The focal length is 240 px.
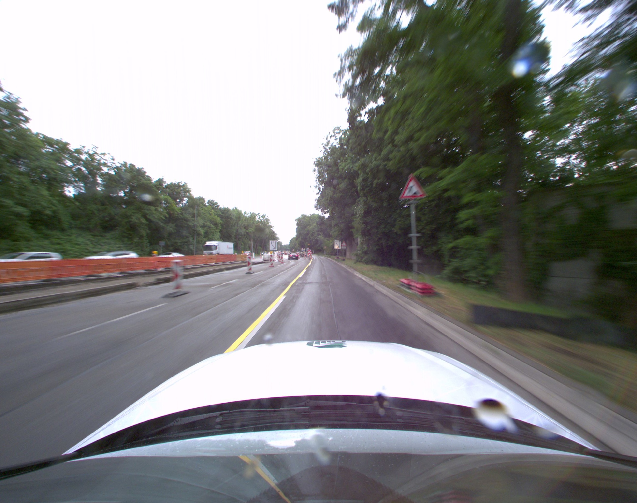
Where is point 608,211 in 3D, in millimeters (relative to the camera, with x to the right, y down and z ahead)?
(8927, -1206, 7451)

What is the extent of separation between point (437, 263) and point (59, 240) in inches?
1468

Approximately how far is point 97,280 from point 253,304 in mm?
12609

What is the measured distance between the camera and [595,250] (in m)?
7.61

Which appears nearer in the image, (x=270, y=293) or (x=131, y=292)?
(x=270, y=293)

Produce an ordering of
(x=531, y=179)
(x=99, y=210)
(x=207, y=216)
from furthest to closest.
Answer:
(x=207, y=216), (x=99, y=210), (x=531, y=179)

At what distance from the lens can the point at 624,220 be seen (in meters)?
7.20

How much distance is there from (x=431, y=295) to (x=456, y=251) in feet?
24.2

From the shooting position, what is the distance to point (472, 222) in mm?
7421

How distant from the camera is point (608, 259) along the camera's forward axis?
7.19 metres

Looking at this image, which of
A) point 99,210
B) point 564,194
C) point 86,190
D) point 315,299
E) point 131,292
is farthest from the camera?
point 86,190

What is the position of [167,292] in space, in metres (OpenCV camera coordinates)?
(-5.92, 1.58, 9.09)

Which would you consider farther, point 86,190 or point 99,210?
point 86,190

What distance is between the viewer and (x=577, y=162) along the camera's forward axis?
529 cm

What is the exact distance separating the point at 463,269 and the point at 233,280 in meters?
11.7

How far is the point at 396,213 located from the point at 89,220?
123 feet

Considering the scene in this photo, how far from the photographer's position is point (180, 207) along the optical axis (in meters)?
42.8

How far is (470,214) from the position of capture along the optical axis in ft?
21.8

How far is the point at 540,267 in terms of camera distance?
8.25 meters

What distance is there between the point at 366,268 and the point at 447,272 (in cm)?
664

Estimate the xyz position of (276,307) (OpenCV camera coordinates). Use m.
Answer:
(-1.28, 1.57, 6.65)

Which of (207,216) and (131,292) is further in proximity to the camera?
(207,216)

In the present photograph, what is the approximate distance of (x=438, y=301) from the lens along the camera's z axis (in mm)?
6182
